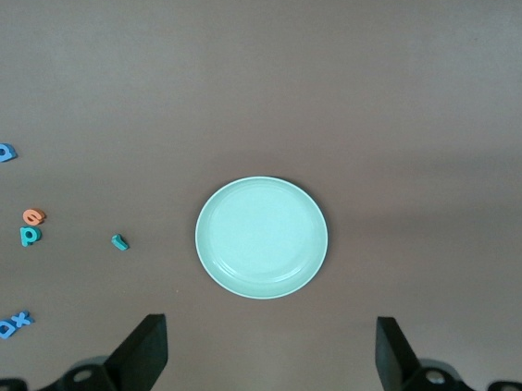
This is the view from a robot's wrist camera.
The width across the green plate works out to 7.8 in.
The photo places the green plate at a depth of 22.0 in.
